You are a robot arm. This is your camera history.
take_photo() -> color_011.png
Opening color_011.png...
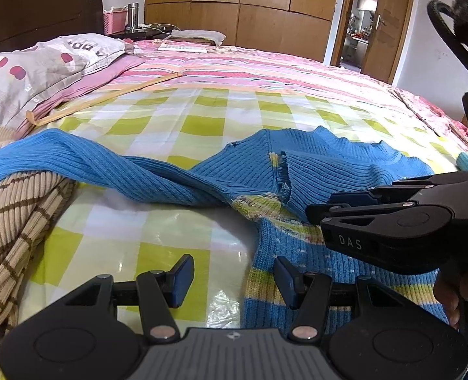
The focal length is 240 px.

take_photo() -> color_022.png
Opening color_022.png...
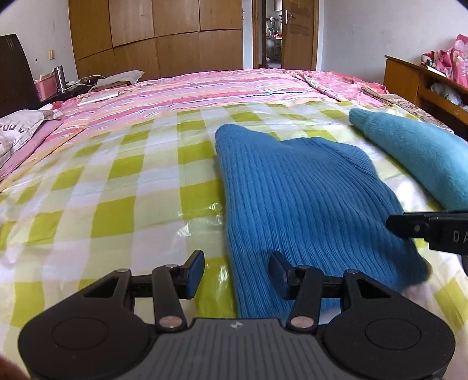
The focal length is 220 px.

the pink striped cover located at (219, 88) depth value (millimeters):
721
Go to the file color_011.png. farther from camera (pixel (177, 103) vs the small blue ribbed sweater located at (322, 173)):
pixel (177, 103)
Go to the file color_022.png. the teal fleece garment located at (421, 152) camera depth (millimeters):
250
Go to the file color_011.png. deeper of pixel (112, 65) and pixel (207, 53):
pixel (207, 53)
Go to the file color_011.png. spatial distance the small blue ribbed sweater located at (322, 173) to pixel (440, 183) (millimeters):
125
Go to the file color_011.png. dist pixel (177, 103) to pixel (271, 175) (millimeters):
250
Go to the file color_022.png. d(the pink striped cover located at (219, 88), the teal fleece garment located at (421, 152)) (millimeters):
646
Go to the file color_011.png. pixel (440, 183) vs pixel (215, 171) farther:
pixel (215, 171)
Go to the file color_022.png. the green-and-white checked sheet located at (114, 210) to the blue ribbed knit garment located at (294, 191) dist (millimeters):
206
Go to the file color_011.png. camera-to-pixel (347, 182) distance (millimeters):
245
